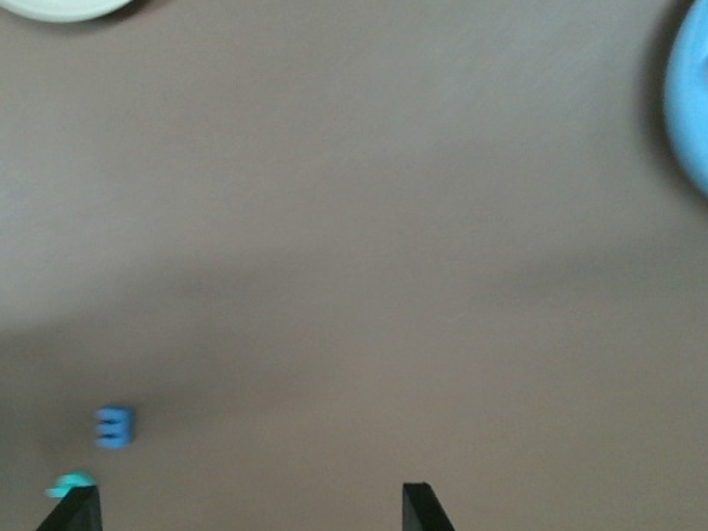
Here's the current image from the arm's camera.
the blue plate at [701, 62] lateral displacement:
Right by 0.288 m.
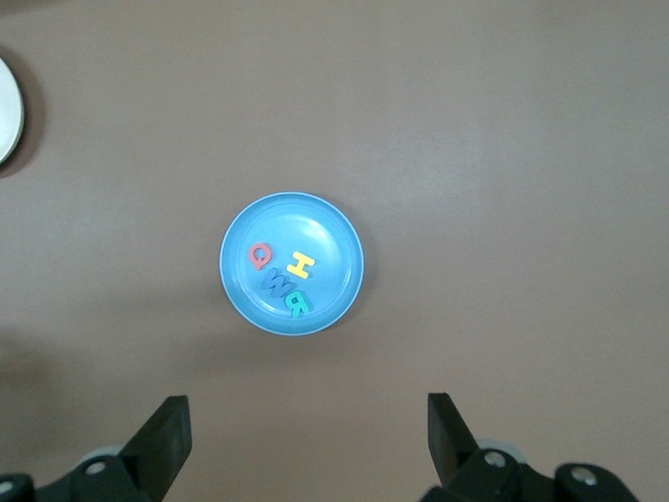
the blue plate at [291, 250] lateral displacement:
Left by 0.050 m.
